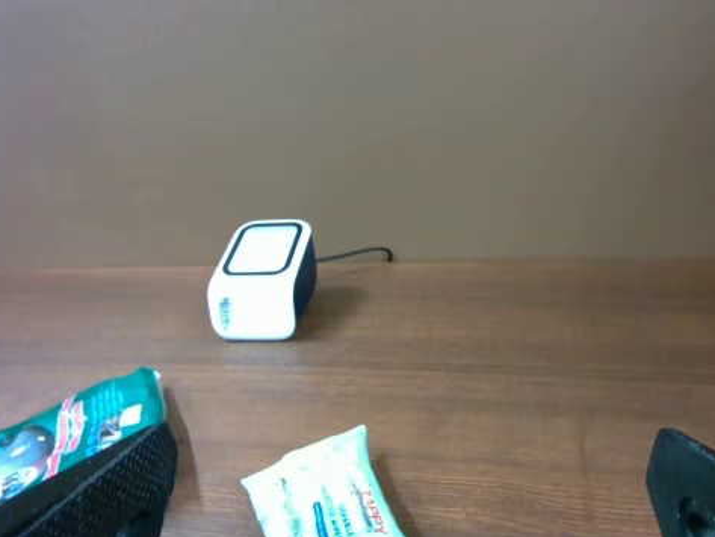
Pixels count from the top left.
In the wrist camera, up or down from the end effector centerline, how far is the wipes pack near (324, 492)? Report lengths in inches.
=> 6.3 inches down
Does the end effector have to travel left to line up with the wipes pack near (324, 492)? True or false?
=> true
State the lateral offset of the scanner near (259, 283) with respect to the gripper tips. Report lengths in inches.
=> 6.0 inches to the left
